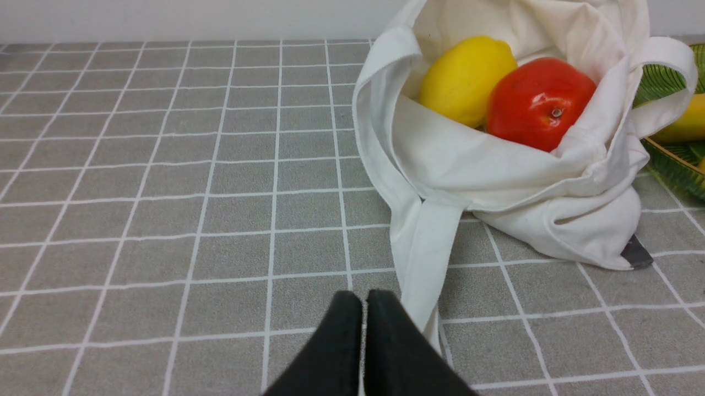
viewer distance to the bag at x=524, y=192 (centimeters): 30.0
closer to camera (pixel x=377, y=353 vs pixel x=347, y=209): pixel x=377, y=353
